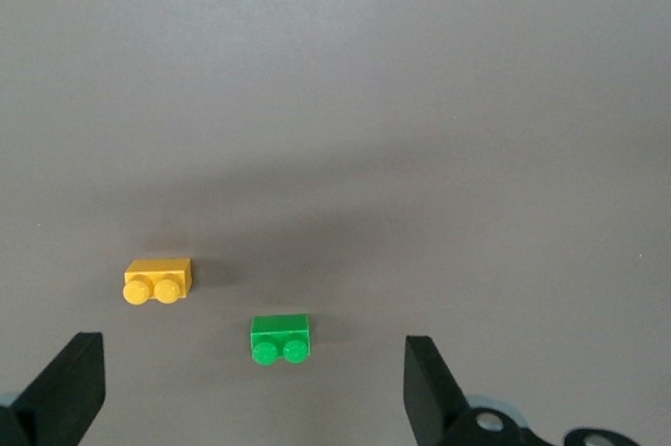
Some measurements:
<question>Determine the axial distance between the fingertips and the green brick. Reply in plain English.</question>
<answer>Ignoring sideways offset, the green brick is ahead of the fingertips along the approach axis by 14.5 in.</answer>
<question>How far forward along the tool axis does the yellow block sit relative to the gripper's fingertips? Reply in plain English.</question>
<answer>Depth-wise, along the approach, the yellow block lies in front of the fingers by 13.6 in.</answer>
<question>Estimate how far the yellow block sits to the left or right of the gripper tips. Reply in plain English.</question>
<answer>With respect to the gripper tips, the lateral displacement of the yellow block is 4.7 in left.</answer>
